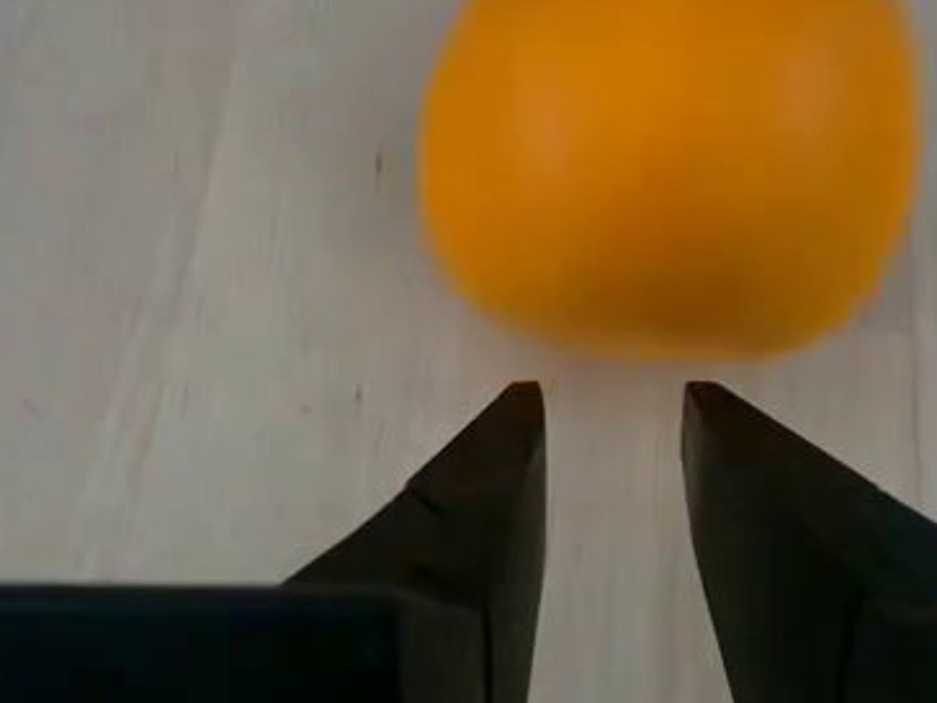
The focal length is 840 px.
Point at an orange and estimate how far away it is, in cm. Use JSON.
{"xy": [667, 106], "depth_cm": 11.1}
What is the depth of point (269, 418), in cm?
15.8
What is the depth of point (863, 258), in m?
0.124
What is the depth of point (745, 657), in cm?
8.2
